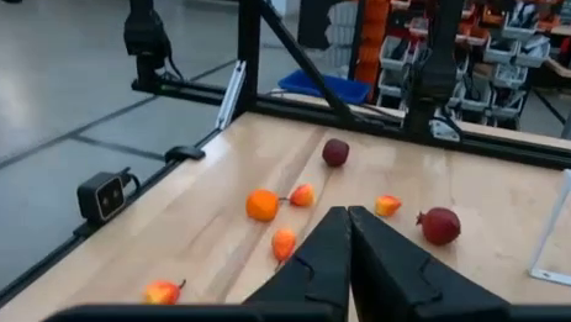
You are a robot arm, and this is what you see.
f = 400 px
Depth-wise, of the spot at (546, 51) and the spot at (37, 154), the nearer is the spot at (546, 51).
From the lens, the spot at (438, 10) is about 0.67 m away.
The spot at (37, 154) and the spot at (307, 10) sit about 3.01 m from each other.
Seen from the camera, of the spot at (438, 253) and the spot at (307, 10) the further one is the spot at (307, 10).
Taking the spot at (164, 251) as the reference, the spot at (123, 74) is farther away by 3.31 m.
